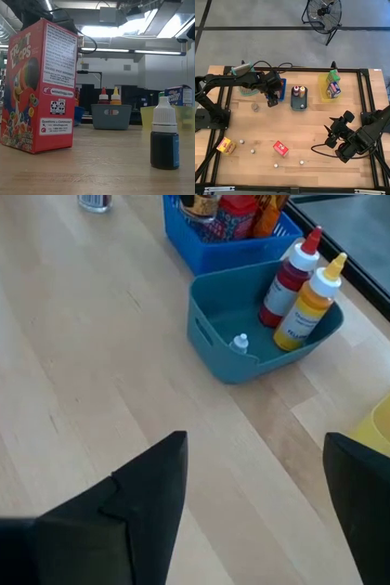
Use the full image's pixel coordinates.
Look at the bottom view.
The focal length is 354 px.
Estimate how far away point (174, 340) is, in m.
0.363
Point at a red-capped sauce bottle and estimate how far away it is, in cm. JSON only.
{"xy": [291, 274], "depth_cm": 35.6}
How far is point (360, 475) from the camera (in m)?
0.083
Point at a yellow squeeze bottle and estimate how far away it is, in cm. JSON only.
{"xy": [309, 301], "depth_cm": 34.4}
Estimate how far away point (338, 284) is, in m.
0.329
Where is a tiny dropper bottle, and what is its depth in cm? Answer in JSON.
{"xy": [239, 345], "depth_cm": 32.7}
